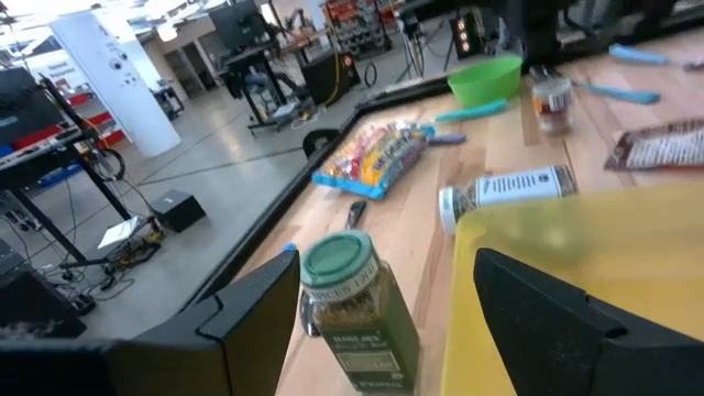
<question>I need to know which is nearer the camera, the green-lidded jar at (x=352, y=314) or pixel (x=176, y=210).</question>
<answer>The green-lidded jar at (x=352, y=314)</answer>
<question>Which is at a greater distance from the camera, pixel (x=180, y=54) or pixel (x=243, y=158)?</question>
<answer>Pixel (x=180, y=54)</answer>
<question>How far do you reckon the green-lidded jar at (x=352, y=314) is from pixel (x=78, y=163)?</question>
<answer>3.44 m</answer>
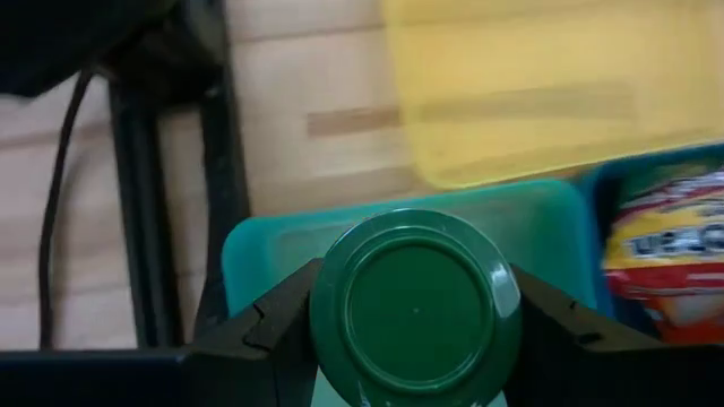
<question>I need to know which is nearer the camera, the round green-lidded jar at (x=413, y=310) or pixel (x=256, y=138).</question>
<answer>The round green-lidded jar at (x=413, y=310)</answer>
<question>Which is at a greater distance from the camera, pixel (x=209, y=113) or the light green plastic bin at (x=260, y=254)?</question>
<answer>Pixel (x=209, y=113)</answer>
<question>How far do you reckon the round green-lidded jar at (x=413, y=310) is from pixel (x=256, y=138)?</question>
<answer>0.21 m</answer>
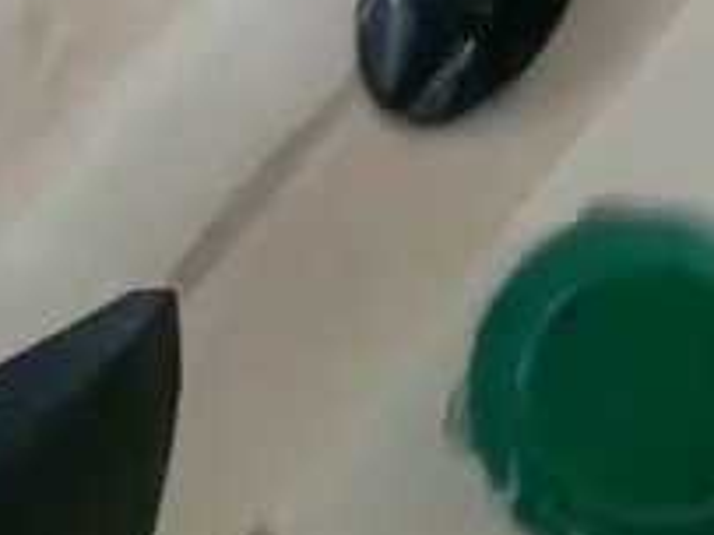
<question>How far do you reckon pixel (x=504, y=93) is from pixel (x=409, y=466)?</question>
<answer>0.08 m</answer>
